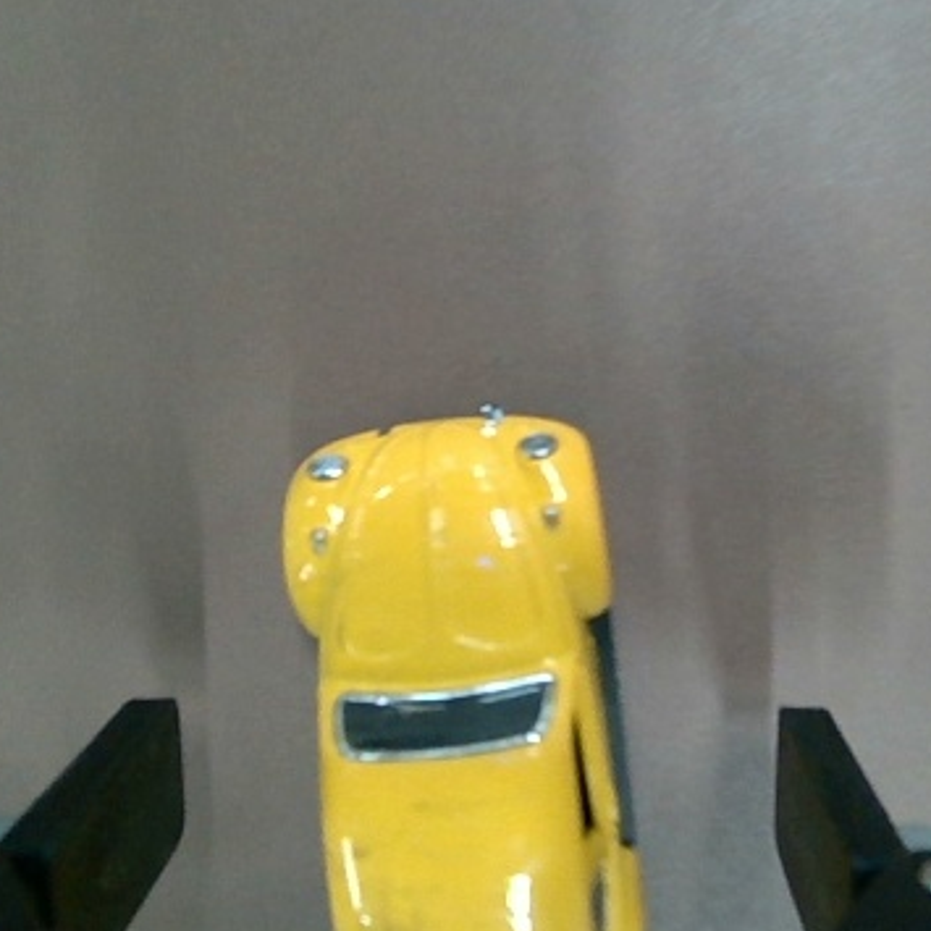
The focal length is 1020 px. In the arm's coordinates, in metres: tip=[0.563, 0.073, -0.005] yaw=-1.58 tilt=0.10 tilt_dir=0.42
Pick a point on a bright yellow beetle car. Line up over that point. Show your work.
Bright yellow beetle car: at (447, 538)
Where the gripper would land: (487, 727)
Error right in the picture ≈ -0.002 m
Error up in the picture ≈ 0.037 m
Picture right, in the arm's axes = (cos(yaw), sin(yaw)) = (cos(-1.58), sin(-1.58)) = (-0.009, -1.000)
Picture up, in the arm's axes = (-sin(yaw), cos(yaw)) = (1.000, -0.009)
Move = error right · picture right + error up · picture up = -0.002 · (-0.009, -1.000) + 0.037 · (1.000, -0.009) = (0.037, 0.002) m
New position = tip + move = (0.563, 0.073) + (0.037, 0.002) = (0.600, 0.075) m
Distance to move = √(0.037² + 0.002²) = 0.037 m
Lined up already (within 0.02 m)? 0.037 ≥ 0.02, so no
